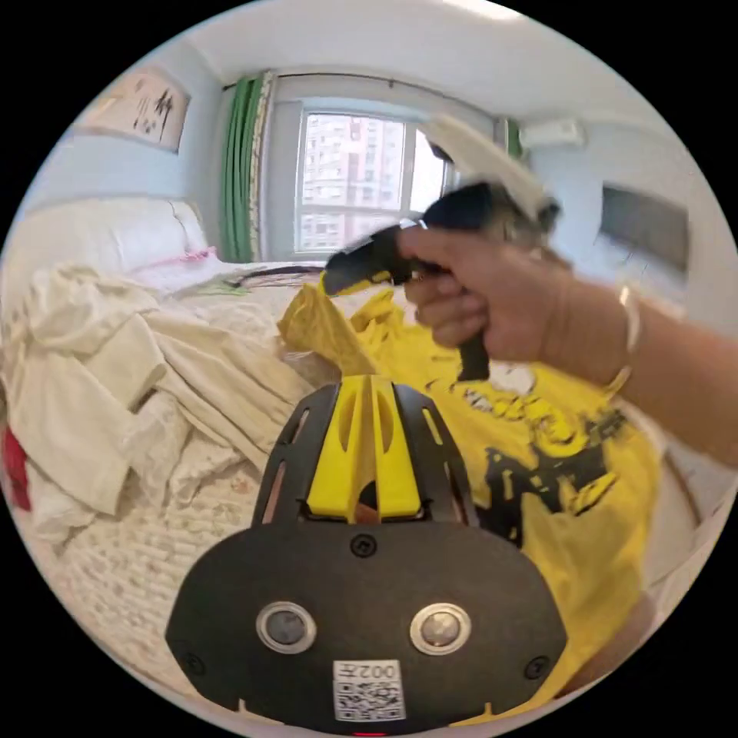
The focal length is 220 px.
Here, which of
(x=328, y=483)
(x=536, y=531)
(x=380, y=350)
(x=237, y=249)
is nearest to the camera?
(x=328, y=483)

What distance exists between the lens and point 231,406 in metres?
0.175

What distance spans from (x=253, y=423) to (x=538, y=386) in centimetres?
41.9

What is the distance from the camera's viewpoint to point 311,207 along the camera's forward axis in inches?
75.38

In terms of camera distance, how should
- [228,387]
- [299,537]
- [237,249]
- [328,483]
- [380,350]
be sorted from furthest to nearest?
[237,249], [380,350], [228,387], [328,483], [299,537]

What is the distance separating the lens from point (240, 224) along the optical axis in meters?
1.538

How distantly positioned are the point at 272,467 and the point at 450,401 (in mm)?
236

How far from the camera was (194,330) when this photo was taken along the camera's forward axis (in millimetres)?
211

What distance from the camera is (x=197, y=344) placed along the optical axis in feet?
0.671

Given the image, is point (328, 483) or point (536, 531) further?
point (536, 531)

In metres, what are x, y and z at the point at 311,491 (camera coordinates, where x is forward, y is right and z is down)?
(0.064, -0.020, 0.038)

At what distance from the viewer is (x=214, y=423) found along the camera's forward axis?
0.502ft

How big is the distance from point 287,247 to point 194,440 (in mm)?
2469

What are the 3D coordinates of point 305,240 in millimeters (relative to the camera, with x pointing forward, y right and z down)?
(2116, -764, -1551)

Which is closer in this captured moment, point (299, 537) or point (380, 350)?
point (299, 537)

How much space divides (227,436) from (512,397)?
1.176ft

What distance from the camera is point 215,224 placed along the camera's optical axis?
1440 millimetres

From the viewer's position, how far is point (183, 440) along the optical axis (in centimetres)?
13.7

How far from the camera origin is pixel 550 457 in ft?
0.630

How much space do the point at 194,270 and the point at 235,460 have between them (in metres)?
1.446

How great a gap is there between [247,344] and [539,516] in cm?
37.1

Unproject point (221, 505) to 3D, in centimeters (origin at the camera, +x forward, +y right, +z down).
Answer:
(12.3, -11.5, 9.8)

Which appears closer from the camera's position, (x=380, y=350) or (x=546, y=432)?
(x=546, y=432)
